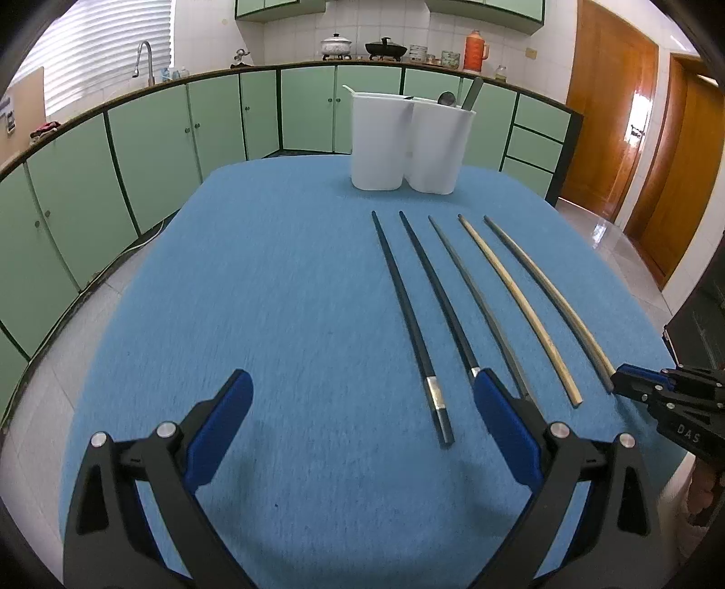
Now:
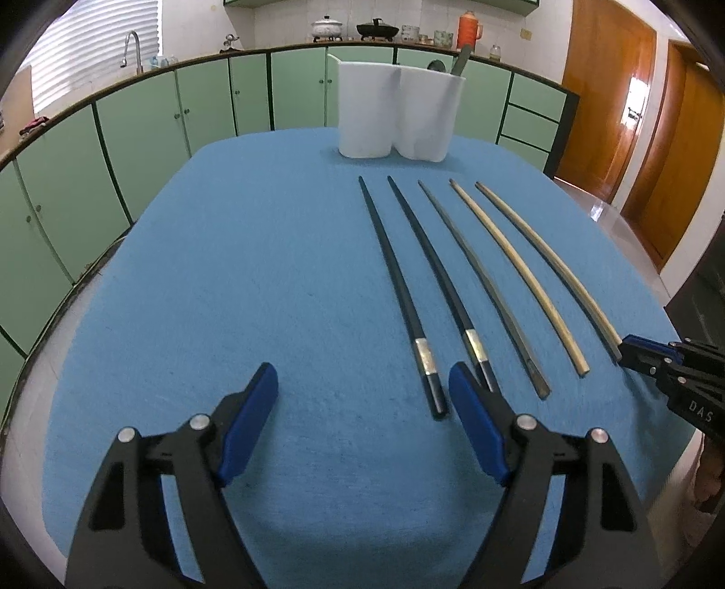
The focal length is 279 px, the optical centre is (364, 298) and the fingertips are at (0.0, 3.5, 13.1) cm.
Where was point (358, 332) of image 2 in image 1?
[369, 368]
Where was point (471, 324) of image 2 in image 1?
[476, 362]
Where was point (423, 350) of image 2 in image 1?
[433, 387]
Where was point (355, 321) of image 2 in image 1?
[366, 356]
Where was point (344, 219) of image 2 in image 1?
[359, 257]
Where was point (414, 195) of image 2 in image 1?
[425, 231]
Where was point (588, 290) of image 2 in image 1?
[585, 323]
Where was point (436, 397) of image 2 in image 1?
[444, 430]
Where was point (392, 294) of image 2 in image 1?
[404, 332]
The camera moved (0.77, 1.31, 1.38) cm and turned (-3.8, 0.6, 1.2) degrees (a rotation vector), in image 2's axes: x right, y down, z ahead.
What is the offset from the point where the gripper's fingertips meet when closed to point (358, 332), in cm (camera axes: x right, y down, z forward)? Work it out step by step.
Match in image 1: (369, 368)
Lens distortion: too large to triangulate
Estimated depth ~ 15.0 cm
Right of the camera = (x - centre x) * depth / focal length = (358 - 364) * 15.0 / 279 = -0.3 cm
Down from the camera = (y - centre y) * depth / focal length = (332 - 298) * 15.0 / 279 = 1.8 cm
Offset = (right, down, depth) - fingertips = (-0.3, 1.8, 15.0) - (0.0, 3.5, 13.1) = (-0.3, -1.7, 1.9) cm
Between the fingers? no
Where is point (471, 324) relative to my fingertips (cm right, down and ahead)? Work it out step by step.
Match in image 1: (476, 362)
Lens distortion: too large to triangulate
Estimated depth ~ 15.3 cm
Right of the camera ~ 6.2 cm
Down from the camera ~ 1.5 cm
Offset = (right, down, depth) - fingertips = (6.2, 1.5, 15.3) - (0.0, 3.5, 13.1) = (6.2, -2.0, 2.2) cm
Between the fingers? no
